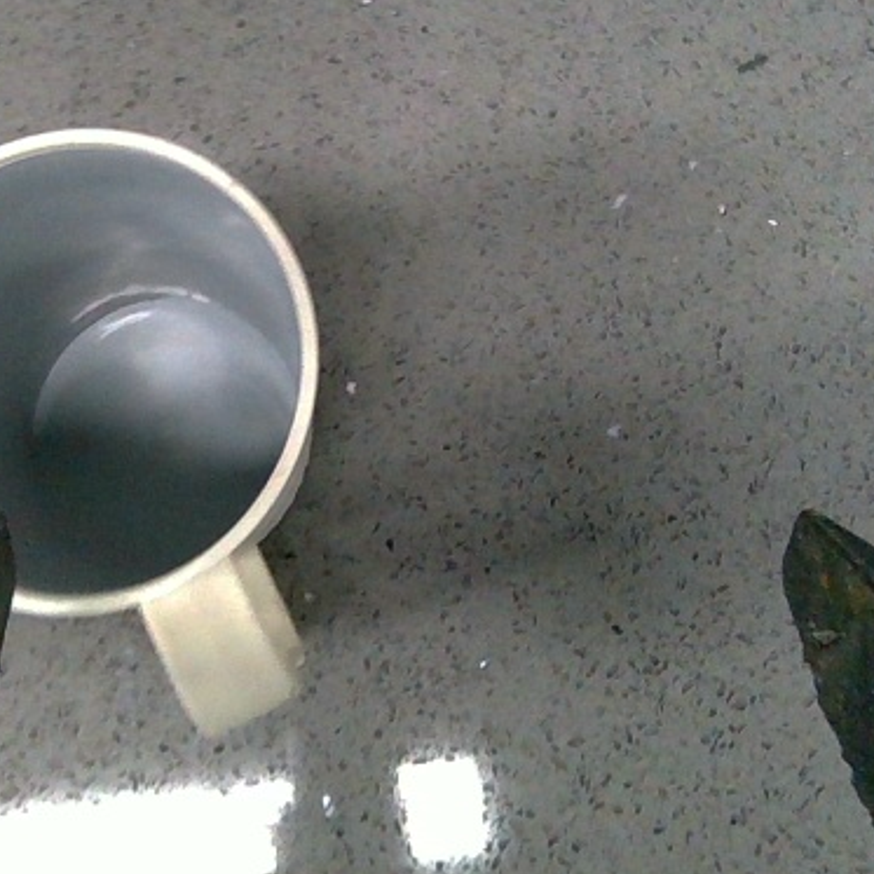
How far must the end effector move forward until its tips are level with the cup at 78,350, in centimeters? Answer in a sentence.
For the fingertips to be even with the cup at 78,350, the arm must advance 14.0 centimeters.

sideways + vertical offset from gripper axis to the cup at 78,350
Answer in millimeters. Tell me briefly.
It's 70 millimeters left and 63 millimeters down.

